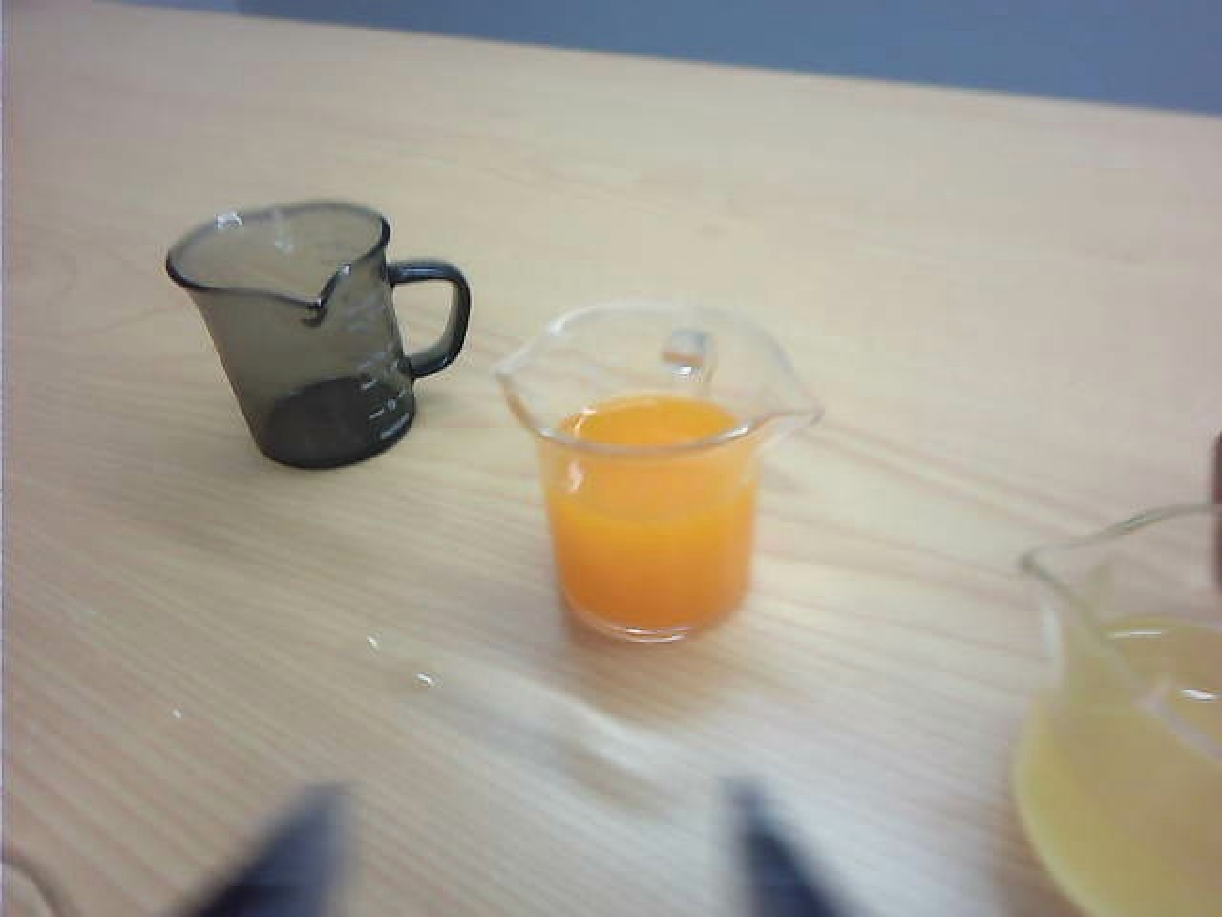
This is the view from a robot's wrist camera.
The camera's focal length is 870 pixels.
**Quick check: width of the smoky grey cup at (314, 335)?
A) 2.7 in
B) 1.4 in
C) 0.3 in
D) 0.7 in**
A

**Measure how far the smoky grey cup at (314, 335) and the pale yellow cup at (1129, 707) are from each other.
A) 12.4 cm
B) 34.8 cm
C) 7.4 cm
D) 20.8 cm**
D

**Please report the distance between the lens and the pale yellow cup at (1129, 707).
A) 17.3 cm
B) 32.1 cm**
A

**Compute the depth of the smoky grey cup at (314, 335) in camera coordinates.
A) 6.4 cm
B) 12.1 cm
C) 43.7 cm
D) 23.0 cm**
D

